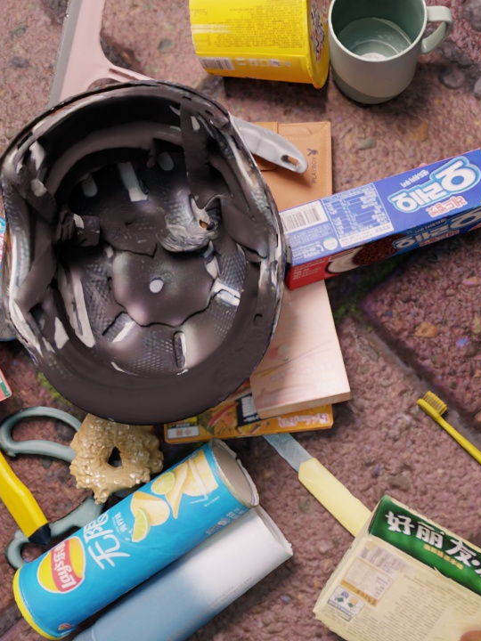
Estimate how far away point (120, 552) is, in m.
0.662
